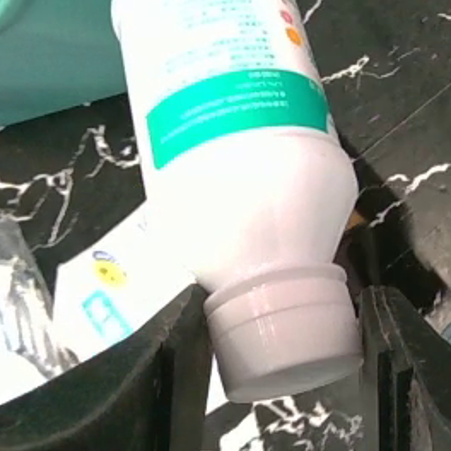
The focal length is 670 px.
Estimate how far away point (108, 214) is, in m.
0.31
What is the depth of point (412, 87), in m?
0.24
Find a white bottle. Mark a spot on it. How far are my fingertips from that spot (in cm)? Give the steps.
Where the fingertips would meet: pixel (289, 297), depth: about 14.9 cm
White bottle: pixel (246, 168), depth: about 12.8 cm
Ahead = object depth - fingertip depth = 12.8 - 14.9 = -2.1 cm
Right of the fingertips: about -0.7 cm
Down from the fingertips: about -2.7 cm
Straight-line distance = sqrt(ahead^2 + right^2 + down^2) = sqrt((-2.1)^2 + (-0.7)^2 + (-2.7)^2) = 3.5 cm
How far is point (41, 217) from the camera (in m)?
0.33
